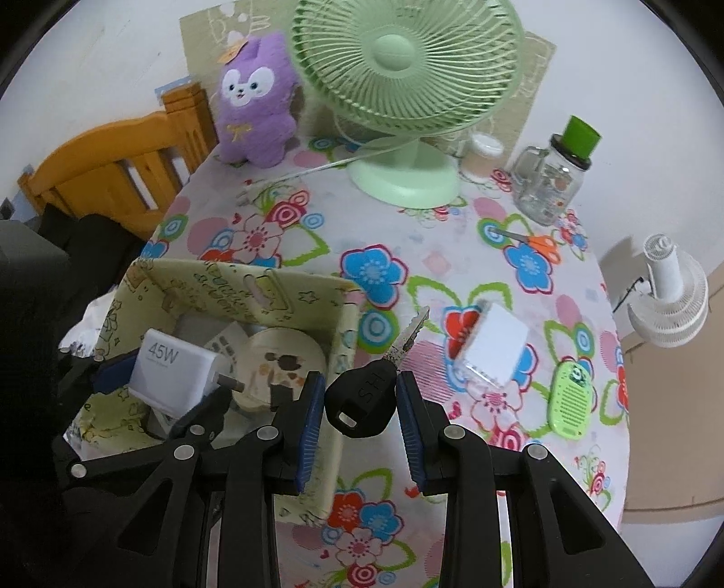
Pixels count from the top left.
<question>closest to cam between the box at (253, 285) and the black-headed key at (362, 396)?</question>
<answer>It's the black-headed key.</answer>
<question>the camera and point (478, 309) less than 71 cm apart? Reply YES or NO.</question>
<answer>YES.</answer>
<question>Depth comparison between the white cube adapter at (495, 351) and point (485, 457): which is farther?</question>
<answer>The white cube adapter at (495, 351), I'd say.</answer>
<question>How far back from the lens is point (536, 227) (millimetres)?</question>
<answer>The camera is 366 mm from point (536, 227).</answer>
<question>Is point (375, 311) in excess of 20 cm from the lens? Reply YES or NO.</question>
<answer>YES.</answer>
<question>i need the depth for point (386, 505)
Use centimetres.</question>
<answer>Its depth is about 19.8 cm.</answer>
